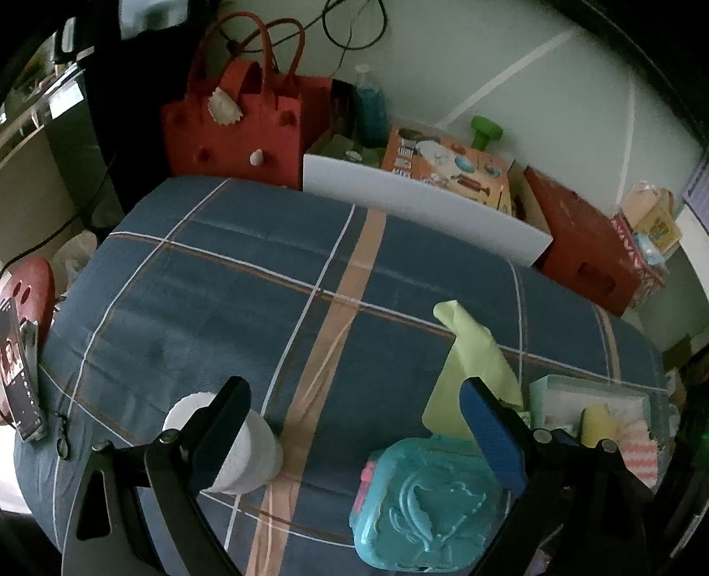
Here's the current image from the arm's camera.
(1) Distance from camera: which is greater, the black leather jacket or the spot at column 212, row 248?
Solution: not in this picture
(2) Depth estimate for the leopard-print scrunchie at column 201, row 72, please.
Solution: not found
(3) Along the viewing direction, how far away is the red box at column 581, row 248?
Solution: 38.4 centimeters
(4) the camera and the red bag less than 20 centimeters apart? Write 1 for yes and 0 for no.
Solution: 0
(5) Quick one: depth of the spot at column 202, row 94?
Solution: 29.6 centimeters
